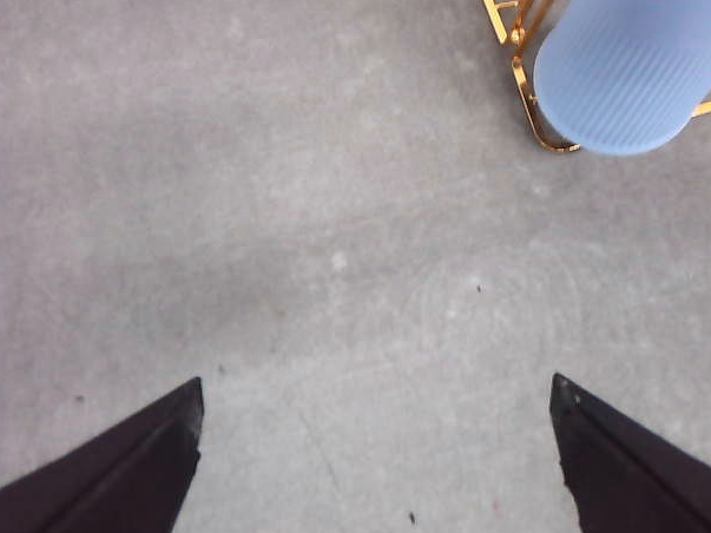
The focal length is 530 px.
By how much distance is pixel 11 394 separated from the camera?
0.950 feet

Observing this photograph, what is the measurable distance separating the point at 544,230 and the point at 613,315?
0.062 meters

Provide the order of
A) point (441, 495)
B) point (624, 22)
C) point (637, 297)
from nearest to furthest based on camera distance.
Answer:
point (624, 22) → point (441, 495) → point (637, 297)

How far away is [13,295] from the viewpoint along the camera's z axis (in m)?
0.300

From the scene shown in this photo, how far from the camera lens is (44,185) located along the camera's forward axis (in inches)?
12.34

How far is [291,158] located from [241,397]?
0.139m

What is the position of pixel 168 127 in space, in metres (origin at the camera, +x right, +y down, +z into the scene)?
(-0.110, -0.082, 0.321)

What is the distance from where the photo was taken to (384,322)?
0.298 meters

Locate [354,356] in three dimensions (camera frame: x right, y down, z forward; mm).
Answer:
(-1, 50, 295)

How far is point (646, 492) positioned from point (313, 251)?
0.236m

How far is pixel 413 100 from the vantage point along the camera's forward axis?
326 millimetres

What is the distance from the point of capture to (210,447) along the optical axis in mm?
285

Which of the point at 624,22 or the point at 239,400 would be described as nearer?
the point at 624,22

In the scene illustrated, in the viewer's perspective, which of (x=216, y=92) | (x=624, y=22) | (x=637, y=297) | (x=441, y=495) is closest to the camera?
(x=624, y=22)

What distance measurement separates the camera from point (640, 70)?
0.222 meters

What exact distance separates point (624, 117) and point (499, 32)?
0.122m

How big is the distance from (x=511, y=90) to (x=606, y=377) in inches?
7.07

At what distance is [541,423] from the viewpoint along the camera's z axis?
0.943ft

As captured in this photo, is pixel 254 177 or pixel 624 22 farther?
pixel 254 177

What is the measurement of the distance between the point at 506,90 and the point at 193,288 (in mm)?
221

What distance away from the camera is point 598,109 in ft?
0.817

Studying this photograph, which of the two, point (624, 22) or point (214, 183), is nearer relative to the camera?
point (624, 22)

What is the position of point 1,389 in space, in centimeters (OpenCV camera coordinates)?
(-18.5, 6.5, 29.0)
